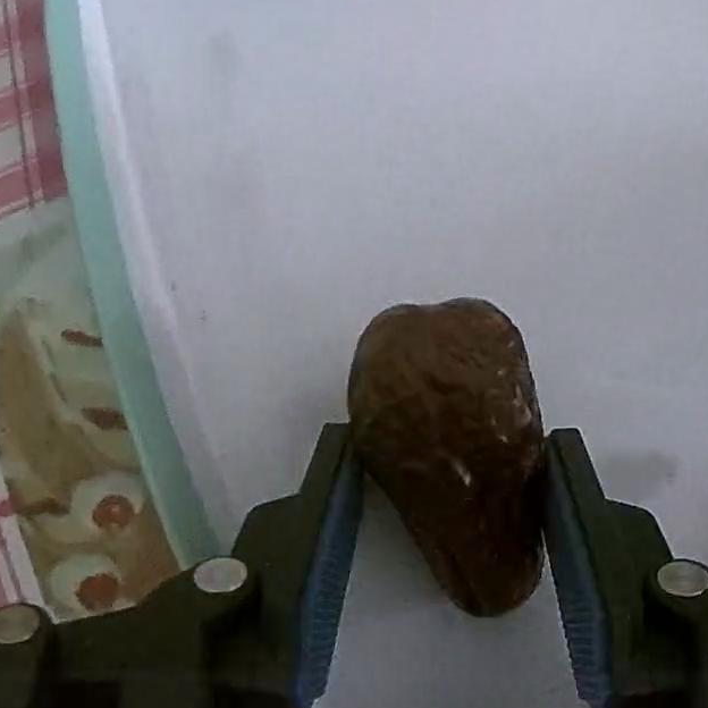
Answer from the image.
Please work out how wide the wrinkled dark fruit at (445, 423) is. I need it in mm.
28 mm
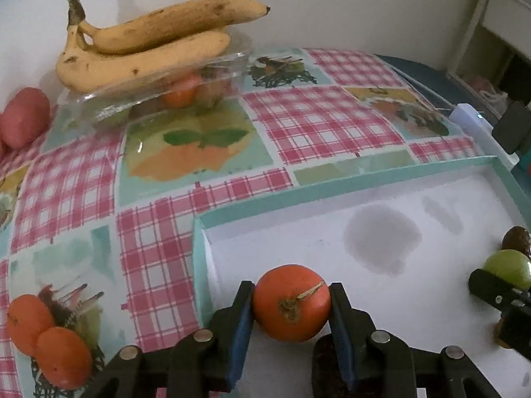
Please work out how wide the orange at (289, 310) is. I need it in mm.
33 mm
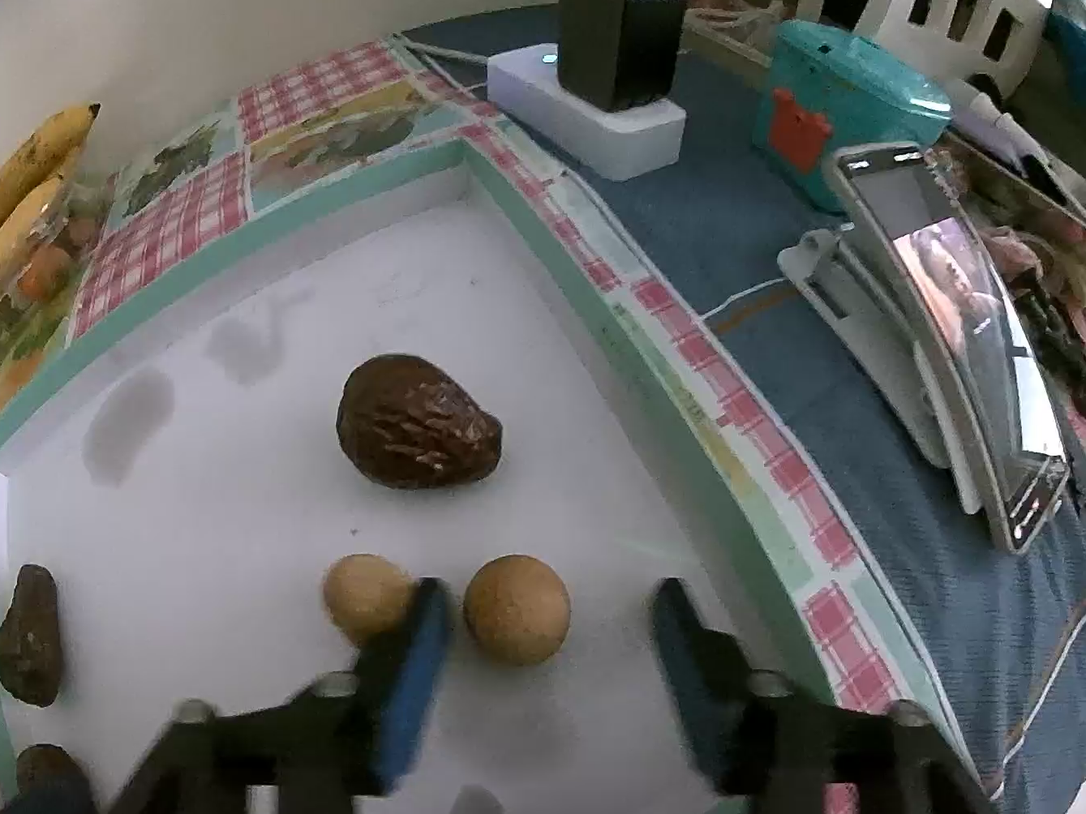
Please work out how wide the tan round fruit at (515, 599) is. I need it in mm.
25 mm
